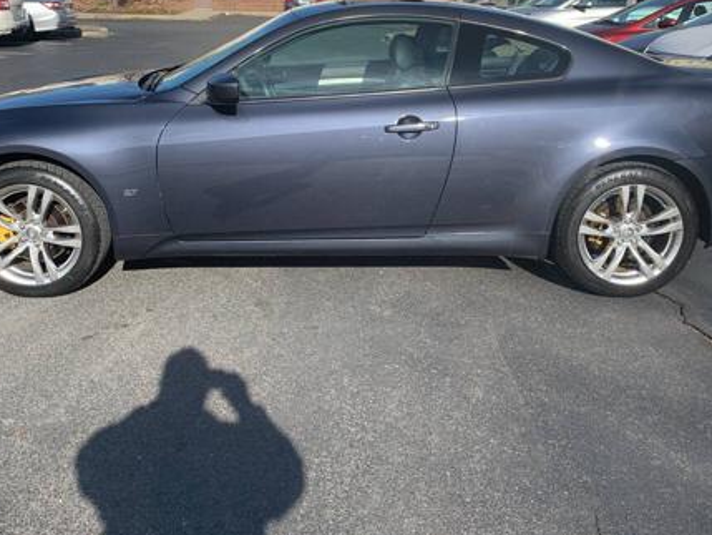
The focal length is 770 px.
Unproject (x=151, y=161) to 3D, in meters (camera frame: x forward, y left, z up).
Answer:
(3.78, 1.02, 0.53)

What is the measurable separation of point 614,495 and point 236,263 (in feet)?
8.34

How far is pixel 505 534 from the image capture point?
2456mm

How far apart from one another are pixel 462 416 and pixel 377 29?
2.05 metres

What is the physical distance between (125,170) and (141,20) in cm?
3413

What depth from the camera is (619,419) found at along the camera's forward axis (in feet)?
10.2

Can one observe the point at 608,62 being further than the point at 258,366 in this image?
Yes

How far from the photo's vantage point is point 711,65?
4.58 m

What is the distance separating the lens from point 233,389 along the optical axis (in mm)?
3211

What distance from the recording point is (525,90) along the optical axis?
13.0ft

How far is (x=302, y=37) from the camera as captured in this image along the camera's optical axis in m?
3.93

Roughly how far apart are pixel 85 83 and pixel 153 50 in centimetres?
1561

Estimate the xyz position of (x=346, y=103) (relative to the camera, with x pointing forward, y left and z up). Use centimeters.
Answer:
(384, 5, 82)

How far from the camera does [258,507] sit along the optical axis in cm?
252

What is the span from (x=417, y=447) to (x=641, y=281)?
1923mm

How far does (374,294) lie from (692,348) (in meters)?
1.55

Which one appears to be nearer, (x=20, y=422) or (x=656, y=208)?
(x=20, y=422)

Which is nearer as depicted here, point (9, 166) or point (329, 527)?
point (329, 527)

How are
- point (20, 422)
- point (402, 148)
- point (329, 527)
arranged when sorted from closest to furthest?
1. point (329, 527)
2. point (20, 422)
3. point (402, 148)

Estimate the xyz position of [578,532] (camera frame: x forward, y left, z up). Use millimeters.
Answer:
(2477, -682, -811)

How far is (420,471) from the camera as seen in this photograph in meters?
2.75

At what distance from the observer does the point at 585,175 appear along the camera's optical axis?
3.99 metres

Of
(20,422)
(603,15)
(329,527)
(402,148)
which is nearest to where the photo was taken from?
(329,527)
